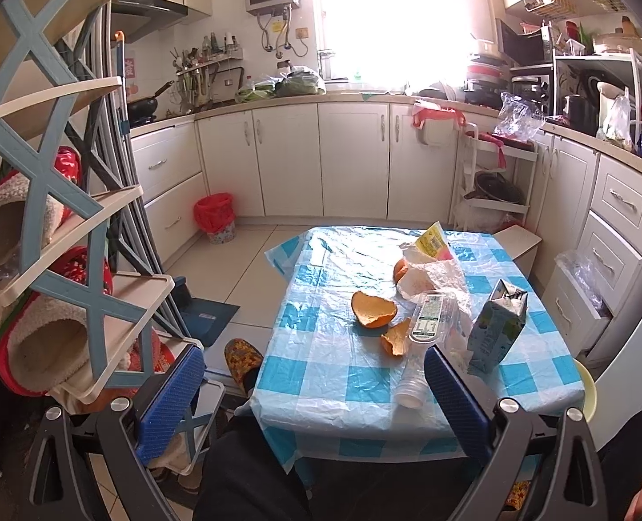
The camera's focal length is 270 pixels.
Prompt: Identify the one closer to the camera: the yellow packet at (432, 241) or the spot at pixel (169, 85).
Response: the yellow packet at (432, 241)

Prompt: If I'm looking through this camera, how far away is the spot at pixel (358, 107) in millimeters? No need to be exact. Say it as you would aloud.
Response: one thousand two hundred twenty-five millimetres

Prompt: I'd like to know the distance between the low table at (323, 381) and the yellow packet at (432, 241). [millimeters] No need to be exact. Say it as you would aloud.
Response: three hundred thirty-three millimetres

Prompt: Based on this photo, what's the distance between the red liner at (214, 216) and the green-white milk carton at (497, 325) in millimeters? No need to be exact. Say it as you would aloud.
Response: one thousand four hundred fifty-nine millimetres

